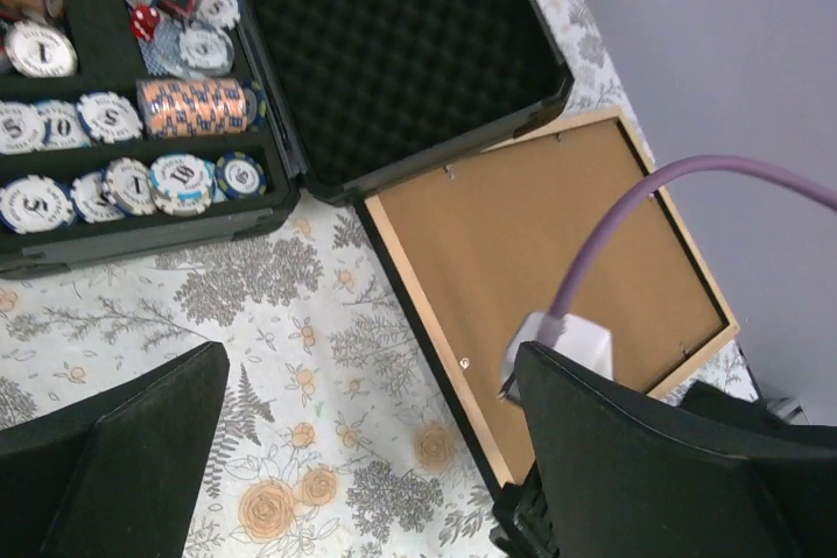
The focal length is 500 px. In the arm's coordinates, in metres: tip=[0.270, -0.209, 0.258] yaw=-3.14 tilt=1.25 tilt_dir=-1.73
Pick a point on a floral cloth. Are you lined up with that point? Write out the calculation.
Floral cloth: pixel (343, 479)
Where the gripper would land if lowered straight down: (226, 413)
Offset right in the picture ≈ 0.092 m
Offset up in the picture ≈ -0.045 m
Picture right, in the arm's axes = (cos(yaw), sin(yaw)) = (cos(-3.14), sin(-3.14)) = (-1.000, -0.002)
Picture up, in the arm's axes = (-sin(yaw), cos(yaw)) = (0.002, -1.000)
Move = offset right · picture right + offset up · picture up = 0.092 · (-1.000, -0.002) + (-0.045) · (0.002, -1.000) = (-0.092, 0.045) m
Goal = tip + move = (0.270, -0.209) + (-0.092, 0.045) = (0.178, -0.164) m
Length of the move = √((-0.092)² + 0.045²) = 0.102 m
Lined up (within 0.02 m)? 0.102 ≥ 0.02, so no
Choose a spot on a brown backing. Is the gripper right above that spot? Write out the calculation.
Brown backing: pixel (490, 226)
Where the gripper would land if lowered straight down: (226, 413)
Offset right in the picture ≈ 0.245 m
Offset up in the picture ≈ 0.199 m
Picture right, in the arm's axes = (cos(yaw), sin(yaw)) = (cos(-3.14), sin(-3.14)) = (-1.000, -0.002)
Picture up, in the arm's axes = (-sin(yaw), cos(yaw)) = (0.002, -1.000)
Move = offset right · picture right + offset up · picture up = 0.245 · (-1.000, -0.002) + 0.199 · (0.002, -1.000) = (-0.245, -0.199) m
Goal = tip + move = (0.270, -0.209) + (-0.245, -0.199) = (0.025, -0.408) m
Length of the move = √((-0.245)² + (-0.199)²) = 0.316 m
Lined up (within 0.02 m)? 0.316 ≥ 0.02, so no
